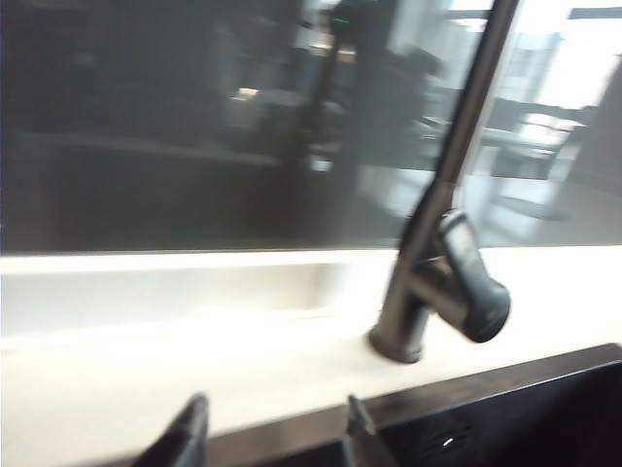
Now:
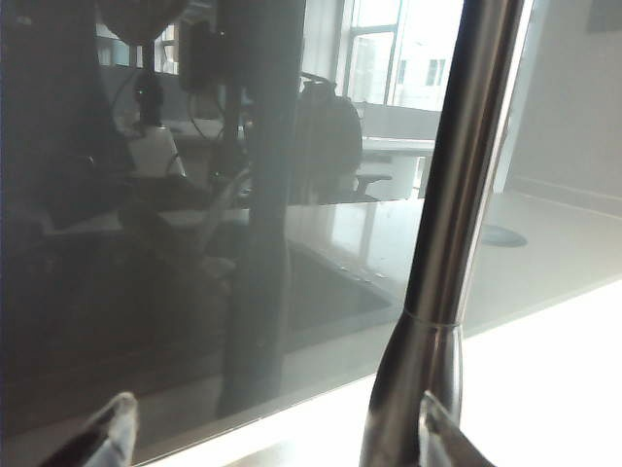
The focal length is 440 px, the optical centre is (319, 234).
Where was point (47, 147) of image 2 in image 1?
[260, 62]
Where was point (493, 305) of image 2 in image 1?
[506, 233]
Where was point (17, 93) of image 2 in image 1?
[254, 34]
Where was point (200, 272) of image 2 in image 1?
[315, 148]
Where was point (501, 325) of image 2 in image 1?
[510, 250]
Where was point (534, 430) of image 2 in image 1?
[519, 320]
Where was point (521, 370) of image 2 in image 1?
[523, 289]
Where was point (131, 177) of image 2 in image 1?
[292, 85]
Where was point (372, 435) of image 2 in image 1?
[400, 250]
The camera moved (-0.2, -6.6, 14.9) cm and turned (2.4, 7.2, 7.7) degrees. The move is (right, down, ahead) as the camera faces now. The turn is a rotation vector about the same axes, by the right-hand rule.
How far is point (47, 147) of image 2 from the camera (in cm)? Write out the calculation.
Same point in image 1: (260, 62)
Lens distortion: small
Without the rotation = (260, 62) rotated by (-2.4, -7.2, -7.7) degrees = (182, 92)
Shift in x = 182 - 47 = 135 px
Pixels from centre = 182 - 319 = -137 px
Depth = (focal length * move right - pixels from centre * move ahead) / shift = (440 * (-0.2) - (-137) * 14.9) / 135 = (-88 - (-2041.3)) / 135 = 1953.3 / 135 = 14.5 cm
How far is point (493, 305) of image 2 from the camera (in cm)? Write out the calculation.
Same point in image 1: (506, 233)
Lens distortion: small
Without the rotation = (506, 233) rotated by (-2.4, -7.2, -7.7) degrees = (443, 231)
Shift in y = 231 - 305 = -74 px
Pixels from centre = 231 - 234 = -3 px
Depth = (focal length * move down - pixels from centre * move ahead) / shift = (440 * (-6.6) - (-3) * 14.9) / (-74) = (-2904 - (-44.7)) / (-74) = -2859.3 / (-74) = 38.6 cm
